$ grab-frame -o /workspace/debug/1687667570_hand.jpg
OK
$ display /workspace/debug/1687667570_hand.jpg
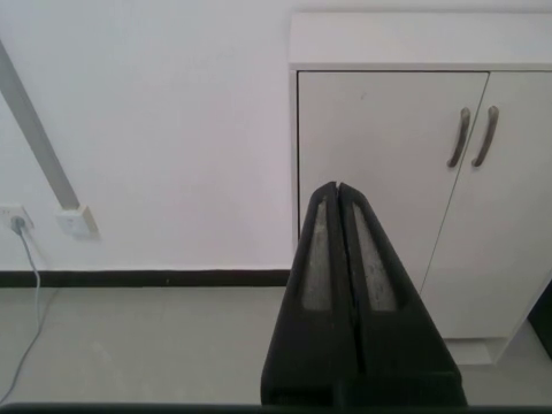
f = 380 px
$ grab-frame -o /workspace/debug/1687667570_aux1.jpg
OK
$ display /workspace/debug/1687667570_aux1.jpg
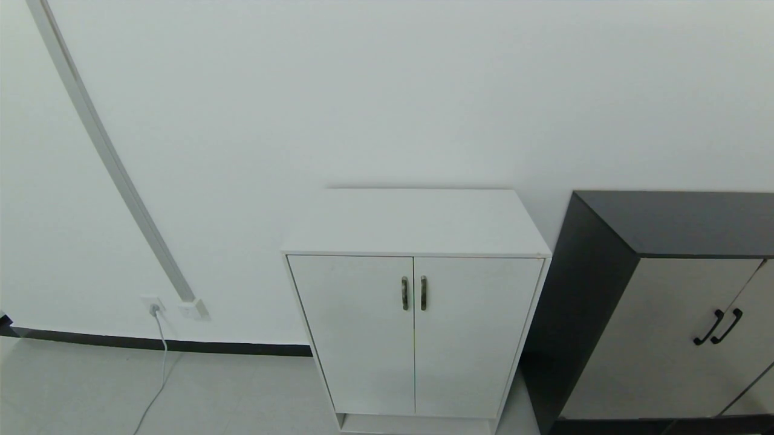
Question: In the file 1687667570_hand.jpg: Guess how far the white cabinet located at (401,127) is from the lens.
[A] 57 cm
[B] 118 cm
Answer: A

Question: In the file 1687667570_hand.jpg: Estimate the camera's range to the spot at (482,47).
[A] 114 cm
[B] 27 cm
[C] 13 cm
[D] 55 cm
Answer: D

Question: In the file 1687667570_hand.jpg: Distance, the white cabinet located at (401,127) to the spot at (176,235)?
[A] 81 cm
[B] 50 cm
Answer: A

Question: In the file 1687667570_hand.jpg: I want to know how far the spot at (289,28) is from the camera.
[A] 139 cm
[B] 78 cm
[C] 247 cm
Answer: B

